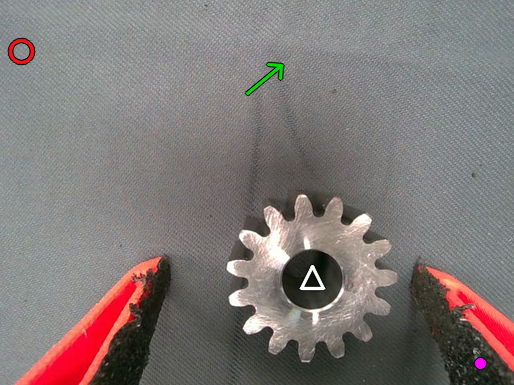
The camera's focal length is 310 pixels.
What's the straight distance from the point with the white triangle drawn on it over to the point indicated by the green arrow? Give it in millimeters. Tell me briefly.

Straight line: 68 mm.

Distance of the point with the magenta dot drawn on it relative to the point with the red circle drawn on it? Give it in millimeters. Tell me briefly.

approx 150 mm

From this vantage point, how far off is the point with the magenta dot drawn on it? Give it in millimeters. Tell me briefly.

Looks like 66 mm.

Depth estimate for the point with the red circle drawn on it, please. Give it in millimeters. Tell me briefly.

Maybe 97 mm.

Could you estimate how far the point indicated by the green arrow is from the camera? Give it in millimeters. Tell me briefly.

Approximately 97 mm.

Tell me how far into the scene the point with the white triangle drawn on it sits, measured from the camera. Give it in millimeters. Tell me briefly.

Maybe 100 mm.

